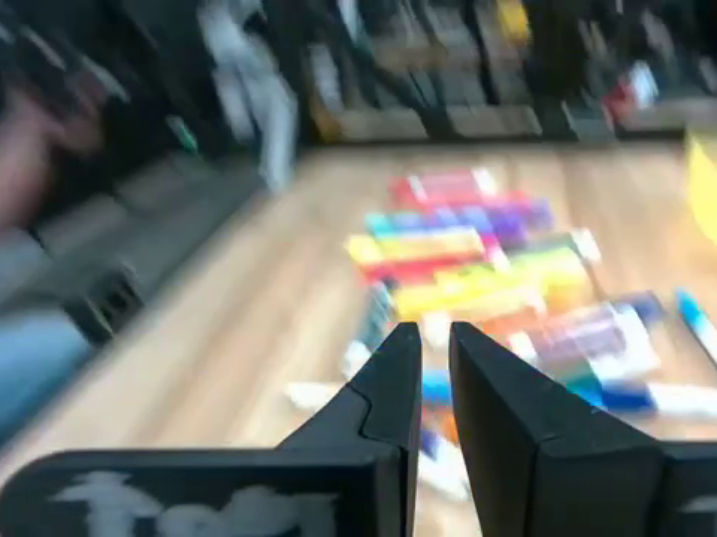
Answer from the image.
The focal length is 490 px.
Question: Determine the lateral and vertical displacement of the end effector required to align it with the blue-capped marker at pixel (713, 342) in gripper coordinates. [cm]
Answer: 19.6 centimeters to the right, 10.1 centimeters down.

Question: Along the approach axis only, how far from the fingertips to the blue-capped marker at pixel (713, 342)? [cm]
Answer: 18.3 centimeters.

